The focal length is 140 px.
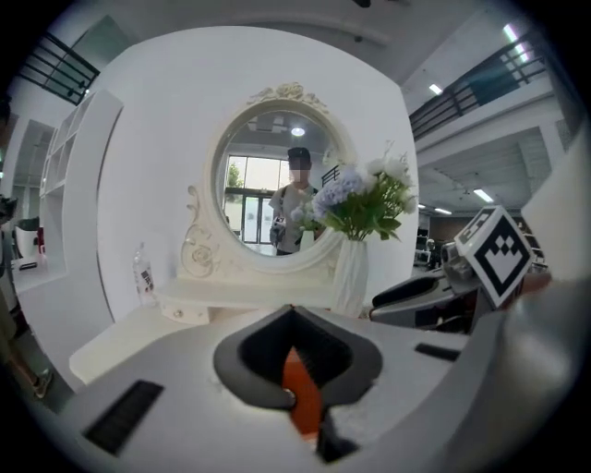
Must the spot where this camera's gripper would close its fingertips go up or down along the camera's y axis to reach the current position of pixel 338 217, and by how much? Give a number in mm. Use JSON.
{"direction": "up", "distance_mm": 87}

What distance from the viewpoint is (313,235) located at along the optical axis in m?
0.480

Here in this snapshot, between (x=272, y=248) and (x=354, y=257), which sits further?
(x=272, y=248)

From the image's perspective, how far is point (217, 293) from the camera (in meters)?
0.370

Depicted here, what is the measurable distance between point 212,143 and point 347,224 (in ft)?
1.598

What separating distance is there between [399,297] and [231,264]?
451 mm

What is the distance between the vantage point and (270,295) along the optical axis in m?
0.400

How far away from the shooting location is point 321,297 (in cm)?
40.4

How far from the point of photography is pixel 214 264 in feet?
1.391

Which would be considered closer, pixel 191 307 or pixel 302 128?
pixel 191 307

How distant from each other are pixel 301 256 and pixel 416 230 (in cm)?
61.1

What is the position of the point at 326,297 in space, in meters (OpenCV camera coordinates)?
(0.098, 0.187, 0.396)

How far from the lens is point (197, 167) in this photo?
0.378m

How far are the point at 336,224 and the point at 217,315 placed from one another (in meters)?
0.439

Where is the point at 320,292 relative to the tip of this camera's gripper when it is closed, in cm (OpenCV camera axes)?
(8.0, 13.1, 32.4)

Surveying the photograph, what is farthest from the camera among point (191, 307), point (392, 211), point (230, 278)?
point (230, 278)

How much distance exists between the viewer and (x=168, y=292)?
312mm

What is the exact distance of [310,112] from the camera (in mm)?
424

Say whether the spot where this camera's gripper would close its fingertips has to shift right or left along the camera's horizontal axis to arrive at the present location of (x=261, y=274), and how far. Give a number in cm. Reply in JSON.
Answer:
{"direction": "left", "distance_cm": 11.6}

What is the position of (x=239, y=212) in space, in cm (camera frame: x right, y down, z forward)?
(-19.1, -8.2, 46.7)

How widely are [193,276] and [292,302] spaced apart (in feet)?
1.134

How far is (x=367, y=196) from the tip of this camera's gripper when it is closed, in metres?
0.209

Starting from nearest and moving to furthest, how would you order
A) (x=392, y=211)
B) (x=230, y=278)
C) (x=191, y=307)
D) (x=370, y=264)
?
(x=392, y=211)
(x=191, y=307)
(x=230, y=278)
(x=370, y=264)

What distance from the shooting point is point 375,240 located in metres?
0.547

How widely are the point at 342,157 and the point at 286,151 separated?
0.206 meters

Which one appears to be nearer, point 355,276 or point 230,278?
point 355,276

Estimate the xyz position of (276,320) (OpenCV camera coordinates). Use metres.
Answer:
(-0.011, 0.051, 0.076)
